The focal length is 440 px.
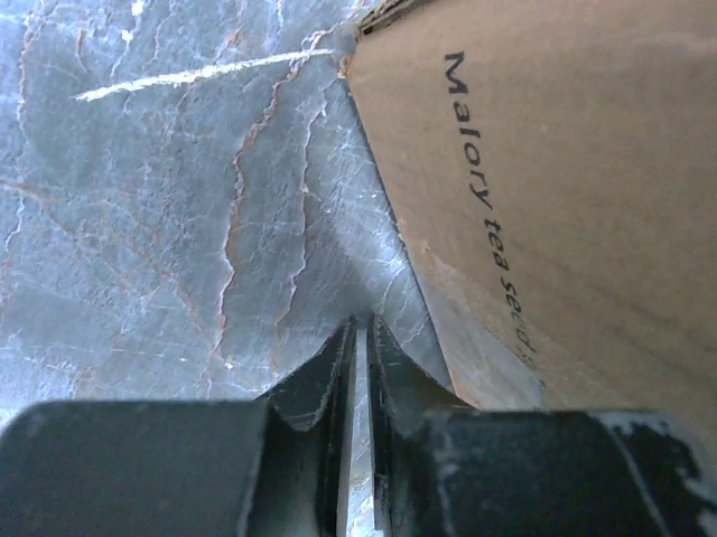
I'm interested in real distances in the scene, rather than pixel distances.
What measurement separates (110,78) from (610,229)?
118mm

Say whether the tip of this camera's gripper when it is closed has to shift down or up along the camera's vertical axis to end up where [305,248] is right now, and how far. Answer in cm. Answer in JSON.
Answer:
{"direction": "up", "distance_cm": 2.5}

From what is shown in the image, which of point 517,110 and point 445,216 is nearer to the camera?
point 517,110

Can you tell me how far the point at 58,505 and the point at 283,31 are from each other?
0.117m

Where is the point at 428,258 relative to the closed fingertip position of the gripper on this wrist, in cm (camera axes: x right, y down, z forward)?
(2.1, -2.2, -1.7)

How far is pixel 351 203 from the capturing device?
0.450 feet

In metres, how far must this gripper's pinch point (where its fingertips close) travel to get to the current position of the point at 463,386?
0.049

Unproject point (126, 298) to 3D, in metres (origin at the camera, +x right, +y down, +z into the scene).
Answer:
(-0.071, 0.008, 0.129)

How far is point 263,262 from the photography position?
0.136m

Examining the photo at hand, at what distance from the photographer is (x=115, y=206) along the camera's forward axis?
12.0 cm

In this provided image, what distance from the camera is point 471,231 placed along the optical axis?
99 mm

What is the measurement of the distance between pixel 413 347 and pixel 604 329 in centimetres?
9.5

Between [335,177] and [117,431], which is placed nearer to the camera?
[117,431]

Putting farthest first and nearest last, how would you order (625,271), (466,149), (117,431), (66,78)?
(66,78) → (466,149) → (625,271) → (117,431)

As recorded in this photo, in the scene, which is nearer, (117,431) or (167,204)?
(117,431)

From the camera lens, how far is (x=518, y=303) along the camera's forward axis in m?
0.095

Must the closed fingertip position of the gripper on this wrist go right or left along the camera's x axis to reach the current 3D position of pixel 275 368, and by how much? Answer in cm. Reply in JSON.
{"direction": "left", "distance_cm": 2.9}

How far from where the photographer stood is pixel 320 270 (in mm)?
142

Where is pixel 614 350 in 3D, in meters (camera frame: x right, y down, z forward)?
(0.041, 0.013, 0.072)

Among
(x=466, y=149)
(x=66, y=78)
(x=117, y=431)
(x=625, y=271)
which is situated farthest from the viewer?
(x=66, y=78)

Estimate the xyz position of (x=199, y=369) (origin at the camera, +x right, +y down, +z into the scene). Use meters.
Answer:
(-0.054, 0.033, 0.143)

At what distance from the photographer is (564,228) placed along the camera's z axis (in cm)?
6.9

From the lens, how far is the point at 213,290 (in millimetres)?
135

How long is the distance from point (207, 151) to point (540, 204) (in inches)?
3.55

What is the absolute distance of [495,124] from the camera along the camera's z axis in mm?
73

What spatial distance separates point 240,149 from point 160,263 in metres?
0.041
